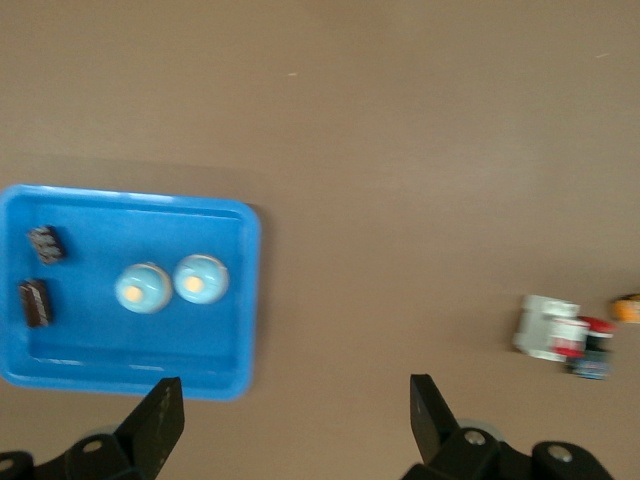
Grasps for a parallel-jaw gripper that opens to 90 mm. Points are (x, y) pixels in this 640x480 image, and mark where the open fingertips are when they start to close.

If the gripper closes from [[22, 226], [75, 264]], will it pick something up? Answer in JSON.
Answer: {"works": false, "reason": "blocked"}

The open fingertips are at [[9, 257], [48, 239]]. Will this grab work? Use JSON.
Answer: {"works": false, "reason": "finger_hits_object"}

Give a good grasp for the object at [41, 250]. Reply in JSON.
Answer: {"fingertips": [[38, 215], [60, 275]]}

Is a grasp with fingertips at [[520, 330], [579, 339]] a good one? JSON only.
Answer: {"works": true}

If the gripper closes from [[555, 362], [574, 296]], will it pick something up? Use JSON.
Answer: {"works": true}

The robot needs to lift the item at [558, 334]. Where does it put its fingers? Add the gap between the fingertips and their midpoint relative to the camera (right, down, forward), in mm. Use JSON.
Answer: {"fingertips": [[544, 362], [565, 297]], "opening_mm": 88, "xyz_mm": [298, 113, 492]}

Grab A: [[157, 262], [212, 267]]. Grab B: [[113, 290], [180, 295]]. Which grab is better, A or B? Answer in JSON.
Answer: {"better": "B", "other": "misses"}

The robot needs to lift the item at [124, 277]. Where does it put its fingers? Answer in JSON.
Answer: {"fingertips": [[131, 258], [161, 316]]}

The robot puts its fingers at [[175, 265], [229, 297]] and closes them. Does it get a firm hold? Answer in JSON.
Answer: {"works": true}

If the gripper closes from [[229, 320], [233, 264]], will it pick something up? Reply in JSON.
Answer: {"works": false, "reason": "slips"}

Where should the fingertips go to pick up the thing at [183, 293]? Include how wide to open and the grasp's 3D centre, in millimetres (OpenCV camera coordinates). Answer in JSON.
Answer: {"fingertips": [[186, 250], [221, 304]], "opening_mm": 84, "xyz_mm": [-156, 48, 510]}

